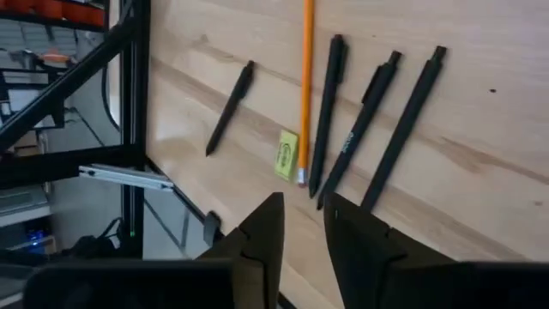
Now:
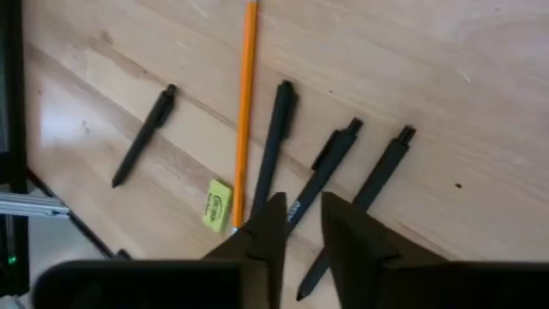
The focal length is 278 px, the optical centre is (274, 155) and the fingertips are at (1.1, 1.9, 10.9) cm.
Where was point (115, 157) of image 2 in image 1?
[208, 132]
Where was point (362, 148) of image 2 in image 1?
[402, 76]
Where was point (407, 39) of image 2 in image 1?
out of view
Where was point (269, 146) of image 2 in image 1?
[326, 92]
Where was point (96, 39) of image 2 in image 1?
[197, 42]
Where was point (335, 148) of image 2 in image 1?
[379, 80]
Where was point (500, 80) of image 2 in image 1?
out of view
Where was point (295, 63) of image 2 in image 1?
[345, 20]
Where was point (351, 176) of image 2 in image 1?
[395, 103]
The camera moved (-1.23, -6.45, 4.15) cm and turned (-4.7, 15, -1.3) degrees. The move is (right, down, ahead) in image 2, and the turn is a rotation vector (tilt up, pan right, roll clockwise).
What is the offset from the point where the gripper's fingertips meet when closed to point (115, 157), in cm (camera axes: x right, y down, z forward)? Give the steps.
Match in image 1: (208, 132)
Lens distortion: small
Without the rotation = (208, 132) rotated by (4.7, -15, 1.3) degrees = (124, 102)
Parallax in y = 102 − 157 = -55 px
Pixels from centre = 102 − 155 = -53 px
Depth = (focal length × move down − pixels from centre × move ahead) ÷ parallax = (278 × (-6.45) − (-53) × 4.15) ÷ (-55) = (-1793.1 − (-219.95)) ÷ (-55) = -1573.15 ÷ (-55) = 28.6 cm
Right of the camera ≈ -16.6 cm
Down from the camera ≈ 0.2 cm
From the fingertips = (right, down, depth) − fingertips = (-16.6, 0.2, 28.6) − (1.1, 1.9, 10.9) = (-17.7, -1.7, 17.7) cm
Between the fingers? no
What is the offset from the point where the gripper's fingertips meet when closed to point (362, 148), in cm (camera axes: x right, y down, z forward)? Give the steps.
Match in image 1: (402, 76)
Lens distortion: small
Without the rotation = (402, 76) rotated by (4.7, -15, 1.3) degrees = (326, 60)
Parallax in y = 60 − 148 = -88 px
Pixels from centre = 60 − 155 = -95 px
Depth = (focal length × move down − pixels from centre × move ahead) ÷ parallax = (278 × (-6.45) − (-95) × 4.15) ÷ (-88) = (-1793.1 − (-394.25)) ÷ (-88) = -1398.85 ÷ (-88) = 15.9 cm
Right of the camera = (x − centre x) × depth ÷ focal length = (362 − 274) × 15.9 ÷ 278 = 5.0 cm
Down from the camera = (y − centre y) × depth ÷ focal length = (148 − 155) × 15.9 ÷ 278 = -0.4 cm
From the fingertips = (right, down, depth) − fingertips = (5.0, -0.4, 15.9) − (1.1, 1.9, 10.9) = (3.9, -2.3, 5.0) cm
Between the fingers? no
